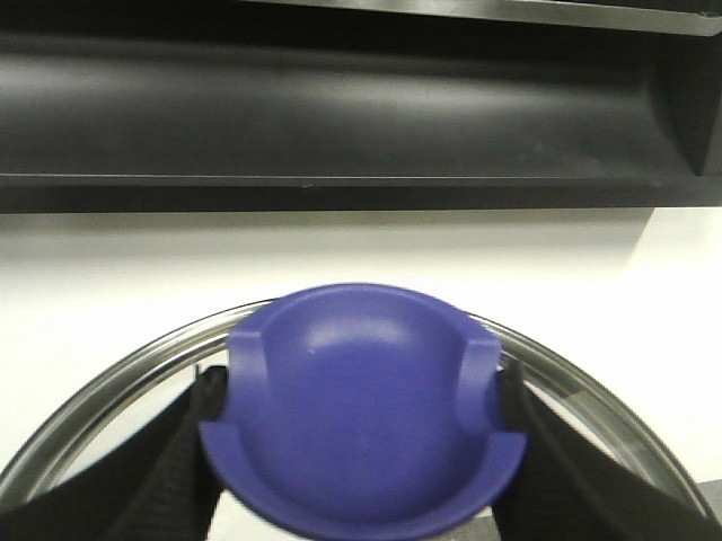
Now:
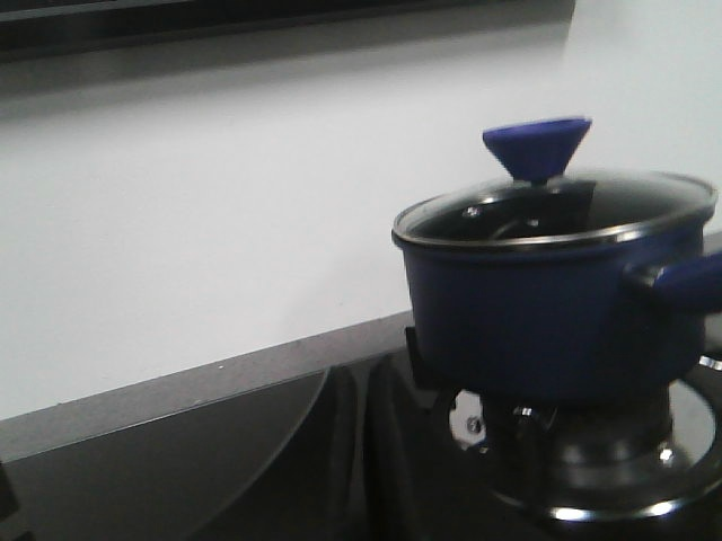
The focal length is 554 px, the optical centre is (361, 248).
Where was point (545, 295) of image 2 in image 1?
out of view
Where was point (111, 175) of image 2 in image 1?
[46, 340]
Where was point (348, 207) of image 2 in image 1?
hidden
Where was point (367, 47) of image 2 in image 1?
[401, 231]
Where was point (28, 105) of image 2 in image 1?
out of view
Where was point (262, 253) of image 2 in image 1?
hidden
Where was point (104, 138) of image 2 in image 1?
[46, 296]
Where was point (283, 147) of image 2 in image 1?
hidden
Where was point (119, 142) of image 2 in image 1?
[65, 303]
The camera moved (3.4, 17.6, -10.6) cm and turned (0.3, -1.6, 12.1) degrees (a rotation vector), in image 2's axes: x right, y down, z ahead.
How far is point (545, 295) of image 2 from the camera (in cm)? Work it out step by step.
Match in image 1: out of view, so can't triangulate
Estimated depth ~ 24.6 cm
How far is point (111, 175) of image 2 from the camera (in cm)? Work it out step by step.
Match in image 1: (46, 340)
Lens distortion: small
With the camera's turn undone = (46, 340) rotated by (-0.3, 1.6, -12.1) degrees = (92, 403)
Parallax in y = 403 - 175 = 228 px
Pixels from centre = 403 - 248 = 155 px
Depth = (focal length * move down - pixels from centre * move ahead) / parallax = (554 * 17.6 - 155 * (-10.6)) / 228 = (9750.4 - (-1643)) / 228 = 11393.4 / 228 = 50.0 cm
